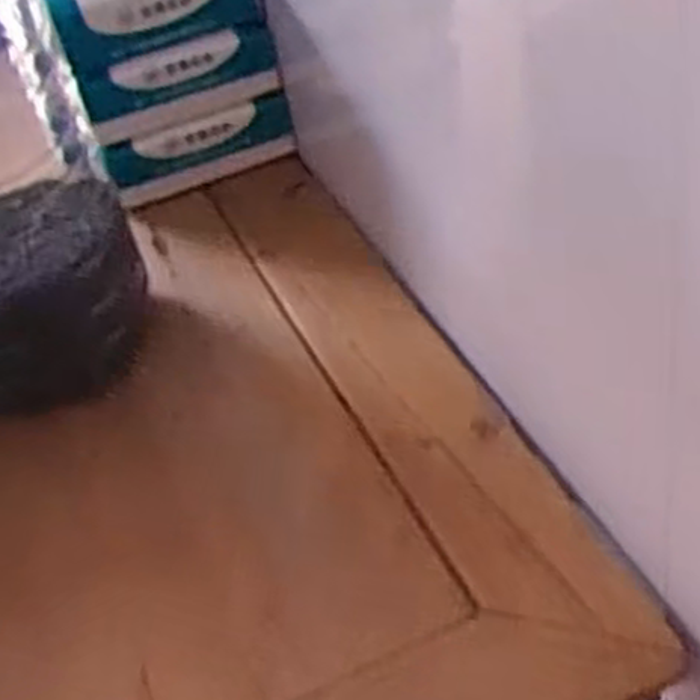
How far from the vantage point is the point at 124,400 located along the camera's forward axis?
790 mm

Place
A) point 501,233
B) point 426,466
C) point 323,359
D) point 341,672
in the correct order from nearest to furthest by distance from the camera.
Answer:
point 341,672 < point 426,466 < point 323,359 < point 501,233

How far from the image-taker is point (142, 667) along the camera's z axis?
620mm

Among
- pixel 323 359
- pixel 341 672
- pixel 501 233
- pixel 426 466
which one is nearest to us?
pixel 341 672

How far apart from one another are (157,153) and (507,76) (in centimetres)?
29.7

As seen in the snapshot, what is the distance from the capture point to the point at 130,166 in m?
0.94

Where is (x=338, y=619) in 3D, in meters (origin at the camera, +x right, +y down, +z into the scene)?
(-0.006, 0.145, 0.609)

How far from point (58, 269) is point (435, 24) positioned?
1.253ft

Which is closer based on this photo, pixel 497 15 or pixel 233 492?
pixel 233 492

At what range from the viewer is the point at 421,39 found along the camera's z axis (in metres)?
0.94

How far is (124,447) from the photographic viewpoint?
2.411 feet

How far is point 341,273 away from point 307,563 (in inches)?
10.82

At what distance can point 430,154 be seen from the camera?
0.92 m

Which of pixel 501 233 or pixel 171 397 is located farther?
pixel 501 233

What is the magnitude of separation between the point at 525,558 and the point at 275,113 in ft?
1.66

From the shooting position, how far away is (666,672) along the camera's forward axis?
1.774 feet

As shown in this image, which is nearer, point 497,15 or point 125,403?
point 125,403

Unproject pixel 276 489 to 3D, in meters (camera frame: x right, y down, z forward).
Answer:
(-0.044, 0.084, 0.691)

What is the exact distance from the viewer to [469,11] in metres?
0.96

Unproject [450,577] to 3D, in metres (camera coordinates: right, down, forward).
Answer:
(0.055, 0.125, 0.621)

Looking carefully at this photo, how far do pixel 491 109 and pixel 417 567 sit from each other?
0.47m

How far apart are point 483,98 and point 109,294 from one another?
361 mm

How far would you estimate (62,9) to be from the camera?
886 mm
